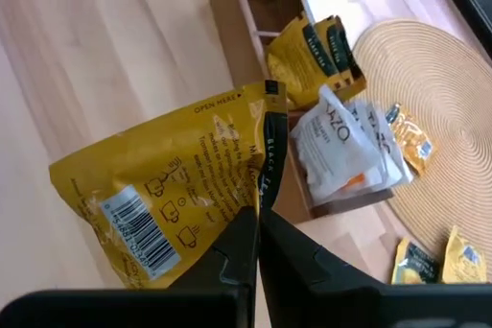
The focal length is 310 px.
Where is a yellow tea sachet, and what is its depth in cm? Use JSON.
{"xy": [413, 142], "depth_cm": 35.0}
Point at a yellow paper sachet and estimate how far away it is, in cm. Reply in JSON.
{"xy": [158, 183], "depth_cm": 11.0}
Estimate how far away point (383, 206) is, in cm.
31.4
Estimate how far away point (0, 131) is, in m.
0.21
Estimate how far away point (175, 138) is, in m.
0.11
